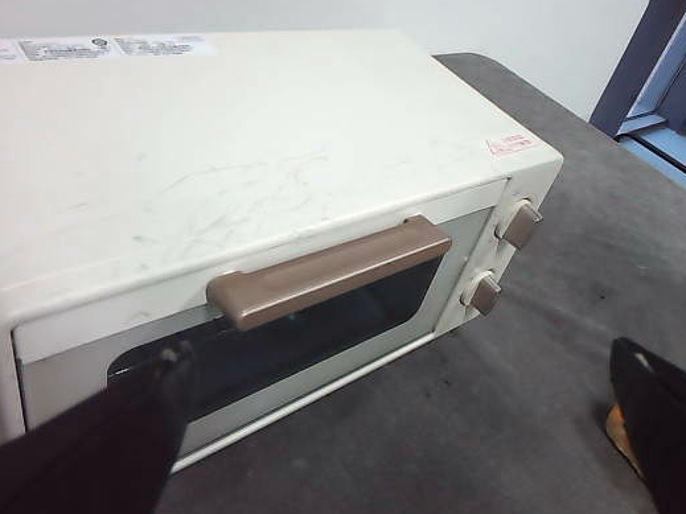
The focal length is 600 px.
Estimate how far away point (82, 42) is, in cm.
37.6
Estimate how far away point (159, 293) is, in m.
0.256
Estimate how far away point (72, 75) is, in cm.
34.4
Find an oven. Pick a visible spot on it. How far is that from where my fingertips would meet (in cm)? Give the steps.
Where the fingertips would meet: pixel (410, 358), depth ≈ 12.3 cm
Oven: pixel (237, 176), depth ≈ 31.2 cm
Forward = object depth − fingertip depth = 31.2 − 12.3 = 18.9 cm
Right of the fingertips ≈ -8.8 cm
Down from the fingertips ≈ -5.0 cm
Total distance = √(forward² + right² + down²) = √(18.9² + (-8.8)² + (-5.0)²) = 21.4 cm
